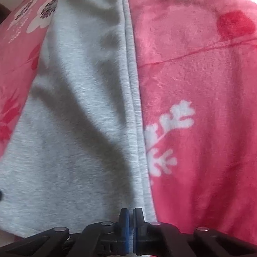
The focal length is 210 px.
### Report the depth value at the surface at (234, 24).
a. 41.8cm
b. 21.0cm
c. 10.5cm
b. 21.0cm

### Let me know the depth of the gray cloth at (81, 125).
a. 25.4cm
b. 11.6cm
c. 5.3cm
a. 25.4cm

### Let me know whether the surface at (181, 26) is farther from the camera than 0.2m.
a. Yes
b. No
a. Yes

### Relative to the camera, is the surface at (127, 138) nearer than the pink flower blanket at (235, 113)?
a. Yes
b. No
b. No

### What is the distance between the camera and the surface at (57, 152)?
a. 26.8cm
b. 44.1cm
a. 26.8cm

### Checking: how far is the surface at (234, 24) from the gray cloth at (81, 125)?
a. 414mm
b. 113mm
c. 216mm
c. 216mm

